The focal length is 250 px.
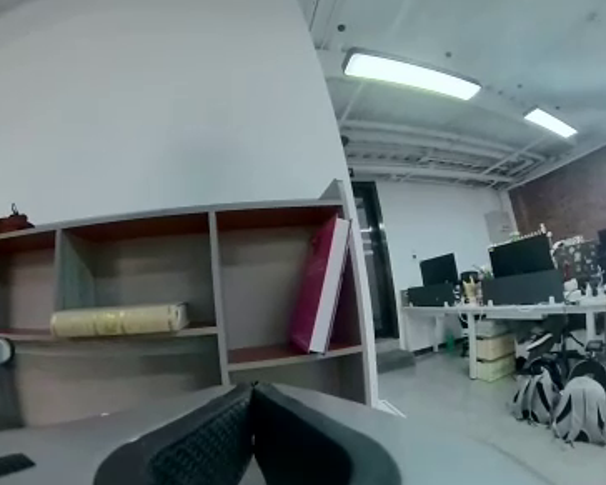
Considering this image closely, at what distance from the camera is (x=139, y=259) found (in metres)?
0.49

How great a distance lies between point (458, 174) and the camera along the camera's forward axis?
3938 mm

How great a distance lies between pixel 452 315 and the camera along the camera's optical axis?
362.1 cm

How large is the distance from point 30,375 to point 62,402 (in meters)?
0.11

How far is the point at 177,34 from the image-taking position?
26.26 inches

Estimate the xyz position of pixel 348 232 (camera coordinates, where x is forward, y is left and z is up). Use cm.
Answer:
(45.6, -8.2, 1.8)

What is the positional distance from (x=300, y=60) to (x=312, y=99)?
17.6cm

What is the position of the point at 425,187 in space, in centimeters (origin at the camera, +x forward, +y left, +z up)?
(418.5, -209.1, 93.5)

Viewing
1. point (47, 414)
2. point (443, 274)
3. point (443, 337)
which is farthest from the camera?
point (443, 337)

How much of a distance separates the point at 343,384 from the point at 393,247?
11.544ft

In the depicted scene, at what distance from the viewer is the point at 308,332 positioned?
41.5 cm

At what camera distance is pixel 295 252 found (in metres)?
0.58

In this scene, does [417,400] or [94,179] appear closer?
[94,179]

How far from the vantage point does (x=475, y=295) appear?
2.49 meters

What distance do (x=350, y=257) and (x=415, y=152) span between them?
12.013 feet

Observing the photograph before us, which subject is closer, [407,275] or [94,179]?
[94,179]

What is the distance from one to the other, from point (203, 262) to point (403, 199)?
4.03m

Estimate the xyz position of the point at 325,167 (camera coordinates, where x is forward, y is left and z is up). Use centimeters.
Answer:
(66.2, -6.2, 19.7)

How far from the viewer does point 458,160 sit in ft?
12.05

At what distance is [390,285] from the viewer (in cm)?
365.5

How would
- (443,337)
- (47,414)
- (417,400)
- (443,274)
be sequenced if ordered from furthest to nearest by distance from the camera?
(443,337), (443,274), (417,400), (47,414)

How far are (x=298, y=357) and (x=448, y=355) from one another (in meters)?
3.78

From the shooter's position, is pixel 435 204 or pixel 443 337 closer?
pixel 443 337
